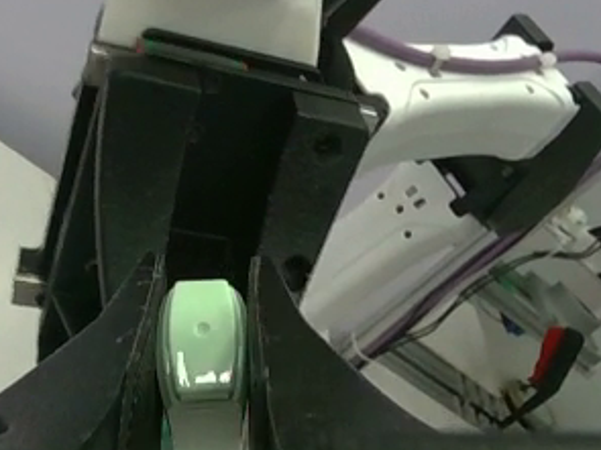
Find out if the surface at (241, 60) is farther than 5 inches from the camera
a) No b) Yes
b
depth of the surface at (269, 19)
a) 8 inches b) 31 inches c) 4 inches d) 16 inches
a
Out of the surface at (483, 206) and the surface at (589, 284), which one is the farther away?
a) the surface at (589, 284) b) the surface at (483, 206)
a
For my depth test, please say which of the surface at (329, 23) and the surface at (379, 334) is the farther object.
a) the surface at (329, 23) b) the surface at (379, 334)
b
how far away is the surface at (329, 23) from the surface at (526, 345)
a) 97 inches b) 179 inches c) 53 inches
c
